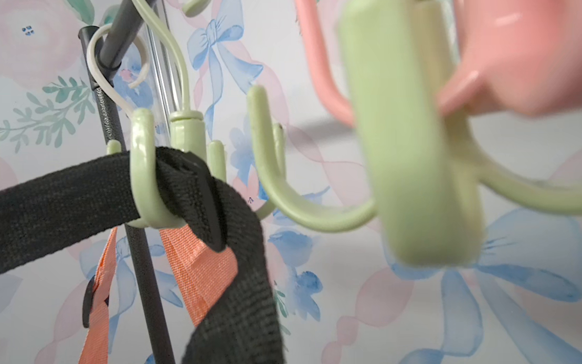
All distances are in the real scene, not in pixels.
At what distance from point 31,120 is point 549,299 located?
1.912 feet

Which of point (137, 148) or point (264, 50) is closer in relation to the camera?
point (137, 148)

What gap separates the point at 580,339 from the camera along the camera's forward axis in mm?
279

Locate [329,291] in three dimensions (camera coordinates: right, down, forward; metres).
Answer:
(0.040, 0.118, 0.428)

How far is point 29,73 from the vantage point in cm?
43.8

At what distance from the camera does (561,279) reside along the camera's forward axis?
0.280m

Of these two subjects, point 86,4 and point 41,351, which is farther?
point 86,4

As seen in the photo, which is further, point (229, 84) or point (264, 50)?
point (229, 84)

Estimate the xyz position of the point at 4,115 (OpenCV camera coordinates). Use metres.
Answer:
(-0.388, -0.084, 0.414)

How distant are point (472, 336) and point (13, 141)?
22.01 inches

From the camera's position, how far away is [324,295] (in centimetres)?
43.5

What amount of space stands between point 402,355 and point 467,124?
37.2 cm

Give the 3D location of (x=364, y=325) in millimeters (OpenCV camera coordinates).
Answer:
(74, 143, 402)

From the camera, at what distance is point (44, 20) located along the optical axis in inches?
17.97

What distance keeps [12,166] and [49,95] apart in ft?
0.357

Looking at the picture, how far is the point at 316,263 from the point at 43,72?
45.4 cm

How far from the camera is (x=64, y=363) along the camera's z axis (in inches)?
17.70

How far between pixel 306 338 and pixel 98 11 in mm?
552

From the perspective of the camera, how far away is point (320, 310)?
443 millimetres

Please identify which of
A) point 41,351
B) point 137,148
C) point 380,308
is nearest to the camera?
point 137,148

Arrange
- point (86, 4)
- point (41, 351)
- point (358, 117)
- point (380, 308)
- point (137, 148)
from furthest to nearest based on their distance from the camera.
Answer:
1. point (86, 4)
2. point (41, 351)
3. point (380, 308)
4. point (137, 148)
5. point (358, 117)

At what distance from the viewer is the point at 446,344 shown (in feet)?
1.128

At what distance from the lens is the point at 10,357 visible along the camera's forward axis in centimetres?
40.5
